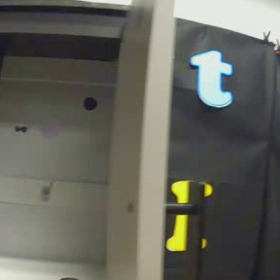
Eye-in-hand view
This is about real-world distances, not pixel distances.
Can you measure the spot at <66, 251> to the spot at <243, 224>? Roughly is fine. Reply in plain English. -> Straight line: 70 centimeters.
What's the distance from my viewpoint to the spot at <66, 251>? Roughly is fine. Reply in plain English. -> Somewhere near 73 centimeters.
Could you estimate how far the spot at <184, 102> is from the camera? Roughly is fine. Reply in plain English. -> 115 centimeters.
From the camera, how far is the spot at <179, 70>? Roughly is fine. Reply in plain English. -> About 117 centimeters.
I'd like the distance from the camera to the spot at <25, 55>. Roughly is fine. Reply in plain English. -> Roughly 82 centimeters from the viewpoint.
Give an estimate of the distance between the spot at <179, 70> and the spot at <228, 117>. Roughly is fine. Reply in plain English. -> I'd say 28 centimeters.
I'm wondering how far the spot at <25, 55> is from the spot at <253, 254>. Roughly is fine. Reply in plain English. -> That's roughly 113 centimeters.
